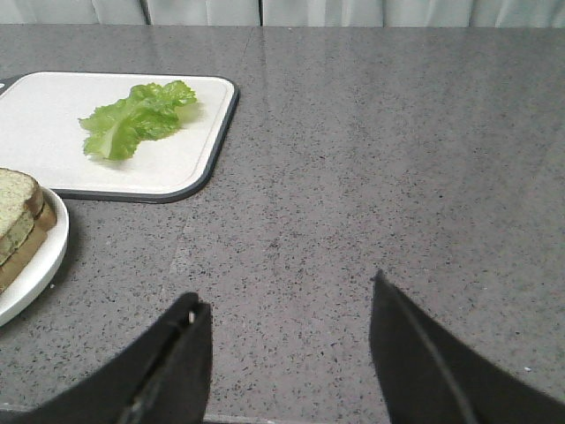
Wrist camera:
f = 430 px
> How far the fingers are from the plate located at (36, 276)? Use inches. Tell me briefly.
It's 12.2 inches.
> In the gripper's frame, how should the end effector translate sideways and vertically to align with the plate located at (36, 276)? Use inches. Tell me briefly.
Move 7.9 inches left and 4.3 inches down.
